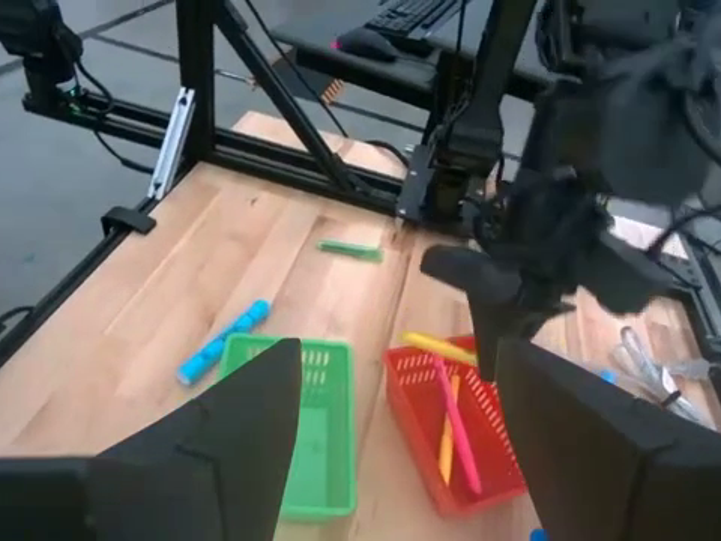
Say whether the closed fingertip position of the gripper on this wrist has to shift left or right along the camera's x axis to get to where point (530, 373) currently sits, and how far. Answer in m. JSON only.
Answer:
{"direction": "right", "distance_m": 0.022}

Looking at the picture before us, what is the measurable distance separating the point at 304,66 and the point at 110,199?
4.104 feet

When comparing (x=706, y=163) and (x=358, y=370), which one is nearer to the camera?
(x=706, y=163)

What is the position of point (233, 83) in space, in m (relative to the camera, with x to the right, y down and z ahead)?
(-0.606, -0.892, 2.313)

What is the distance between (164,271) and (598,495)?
1.786ft

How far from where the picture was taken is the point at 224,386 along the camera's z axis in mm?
77

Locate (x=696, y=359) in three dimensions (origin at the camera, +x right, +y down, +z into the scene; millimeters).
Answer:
(418, 111, 604)

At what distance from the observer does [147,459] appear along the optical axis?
0.181 ft

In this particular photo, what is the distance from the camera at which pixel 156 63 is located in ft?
9.255

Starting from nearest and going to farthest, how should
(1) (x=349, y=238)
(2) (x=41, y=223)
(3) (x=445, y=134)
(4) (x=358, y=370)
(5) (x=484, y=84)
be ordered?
(4) (x=358, y=370)
(5) (x=484, y=84)
(3) (x=445, y=134)
(1) (x=349, y=238)
(2) (x=41, y=223)

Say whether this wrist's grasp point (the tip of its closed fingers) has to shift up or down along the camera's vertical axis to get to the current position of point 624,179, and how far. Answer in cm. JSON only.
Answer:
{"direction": "up", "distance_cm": 6.4}

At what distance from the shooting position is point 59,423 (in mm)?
405

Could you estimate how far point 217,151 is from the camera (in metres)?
0.718

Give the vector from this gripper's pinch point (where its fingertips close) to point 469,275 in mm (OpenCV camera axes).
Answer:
(54, -16, 177)

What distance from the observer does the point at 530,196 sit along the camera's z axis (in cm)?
32.0

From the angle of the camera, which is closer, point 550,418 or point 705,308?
point 550,418

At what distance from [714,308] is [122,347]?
2.448ft

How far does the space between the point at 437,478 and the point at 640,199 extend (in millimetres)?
264

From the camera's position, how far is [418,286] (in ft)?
2.000

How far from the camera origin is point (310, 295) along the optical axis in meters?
0.564

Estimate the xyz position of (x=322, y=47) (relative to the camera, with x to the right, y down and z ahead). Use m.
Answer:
(-0.075, -0.433, 0.943)

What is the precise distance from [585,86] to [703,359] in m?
0.489

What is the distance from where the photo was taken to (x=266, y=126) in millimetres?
809

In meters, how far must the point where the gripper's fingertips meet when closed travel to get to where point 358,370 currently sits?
0.401

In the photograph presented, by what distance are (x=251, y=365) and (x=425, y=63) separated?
999mm

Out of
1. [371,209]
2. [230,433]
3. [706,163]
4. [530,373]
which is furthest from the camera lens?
[371,209]

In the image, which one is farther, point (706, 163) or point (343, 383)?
point (343, 383)
